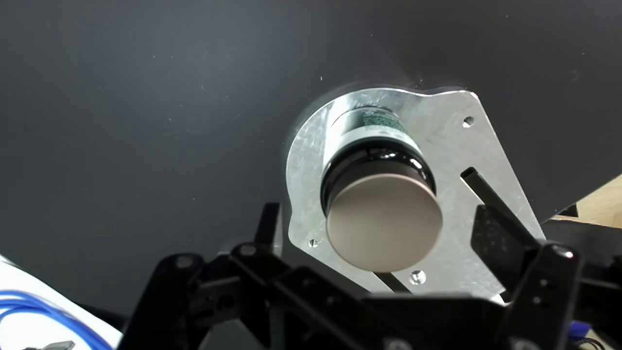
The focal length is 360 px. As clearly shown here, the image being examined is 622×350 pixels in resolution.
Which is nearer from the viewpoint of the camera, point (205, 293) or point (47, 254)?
point (205, 293)

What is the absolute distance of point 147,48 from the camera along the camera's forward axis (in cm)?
27.2

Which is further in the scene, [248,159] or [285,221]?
[285,221]

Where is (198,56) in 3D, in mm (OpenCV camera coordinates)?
(-88, -92, 272)

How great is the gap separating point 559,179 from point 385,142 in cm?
19.7

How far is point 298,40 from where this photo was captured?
26.2 centimetres

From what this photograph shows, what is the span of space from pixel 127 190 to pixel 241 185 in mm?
108

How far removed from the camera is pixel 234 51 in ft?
0.881

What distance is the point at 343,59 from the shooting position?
0.871 ft

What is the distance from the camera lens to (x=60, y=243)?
0.362 m

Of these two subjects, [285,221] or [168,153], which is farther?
[285,221]

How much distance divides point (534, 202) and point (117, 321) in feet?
1.465

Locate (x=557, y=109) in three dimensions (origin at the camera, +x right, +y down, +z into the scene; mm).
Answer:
(185, -51, 270)

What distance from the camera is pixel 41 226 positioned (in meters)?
0.355

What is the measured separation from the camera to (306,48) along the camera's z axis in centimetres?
26.4

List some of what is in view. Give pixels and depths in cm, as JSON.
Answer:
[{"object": "flat silver metal plate", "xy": [447, 141], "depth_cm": 26.8}, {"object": "bottle", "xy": [381, 204], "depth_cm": 16.3}]

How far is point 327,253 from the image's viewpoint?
322 mm

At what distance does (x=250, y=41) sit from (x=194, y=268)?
8.09 inches
